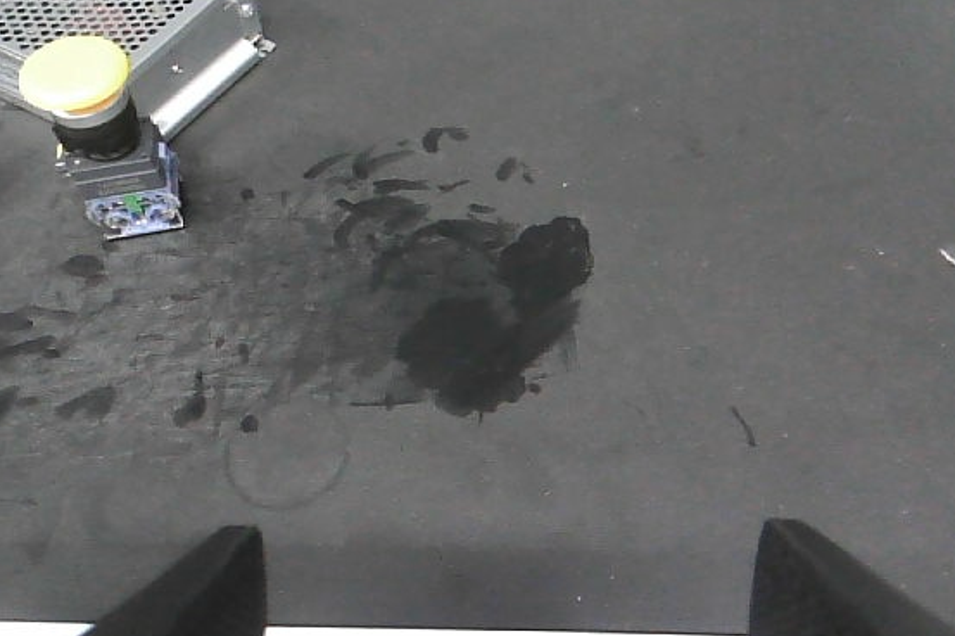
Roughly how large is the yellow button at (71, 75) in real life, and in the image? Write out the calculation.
Physical size ≈ 3.8 cm
Edge pixels: (19, 75), (128, 75)
Size in pixels = 128 - 19 = 109 px
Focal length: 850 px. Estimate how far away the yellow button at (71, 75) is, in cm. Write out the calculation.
Depth = focal length · physical size / size in pixels = 850 · 3.8 / 109 = 29.6 cm
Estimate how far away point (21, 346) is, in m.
0.34
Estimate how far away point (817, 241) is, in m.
0.36
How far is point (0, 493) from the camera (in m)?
0.31
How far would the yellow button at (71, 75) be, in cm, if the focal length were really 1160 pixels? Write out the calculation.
Depth = focal length · physical size / size in pixels = 1160 · 3.8 / 109 = 40.4 cm
